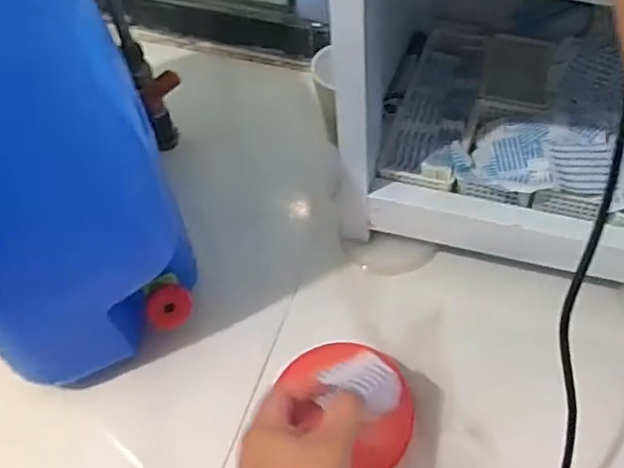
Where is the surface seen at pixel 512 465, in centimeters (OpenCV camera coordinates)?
(16.5, 18.9, 48.9)

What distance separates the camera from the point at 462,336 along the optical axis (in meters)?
0.57

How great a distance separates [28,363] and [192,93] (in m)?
0.39

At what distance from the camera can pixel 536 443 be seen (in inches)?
19.15

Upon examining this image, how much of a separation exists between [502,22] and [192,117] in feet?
1.28

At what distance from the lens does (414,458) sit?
0.52 m

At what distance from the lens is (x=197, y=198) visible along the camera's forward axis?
0.73 m

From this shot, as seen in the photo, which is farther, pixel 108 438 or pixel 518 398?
pixel 108 438

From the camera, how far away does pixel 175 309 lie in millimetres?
588

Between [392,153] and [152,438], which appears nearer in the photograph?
[152,438]

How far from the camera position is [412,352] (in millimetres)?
580

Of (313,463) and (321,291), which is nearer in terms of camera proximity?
(313,463)

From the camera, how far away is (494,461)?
19.56 inches

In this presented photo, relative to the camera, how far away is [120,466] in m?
0.55

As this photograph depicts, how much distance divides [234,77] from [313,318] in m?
0.36

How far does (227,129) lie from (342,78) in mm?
312

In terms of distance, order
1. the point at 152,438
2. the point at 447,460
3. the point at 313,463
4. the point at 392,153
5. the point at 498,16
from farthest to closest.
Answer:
1. the point at 498,16
2. the point at 392,153
3. the point at 152,438
4. the point at 447,460
5. the point at 313,463

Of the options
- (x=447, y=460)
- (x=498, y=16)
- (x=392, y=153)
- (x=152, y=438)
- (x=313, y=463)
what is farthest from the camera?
(x=498, y=16)

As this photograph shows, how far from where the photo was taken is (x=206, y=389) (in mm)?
581

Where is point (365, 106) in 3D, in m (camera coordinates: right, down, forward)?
(0.046, -0.104, 0.501)

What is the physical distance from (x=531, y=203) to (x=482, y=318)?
0.12 metres

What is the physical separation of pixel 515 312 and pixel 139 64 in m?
0.46

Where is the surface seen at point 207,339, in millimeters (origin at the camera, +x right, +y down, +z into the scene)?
(-94, 99, 619)
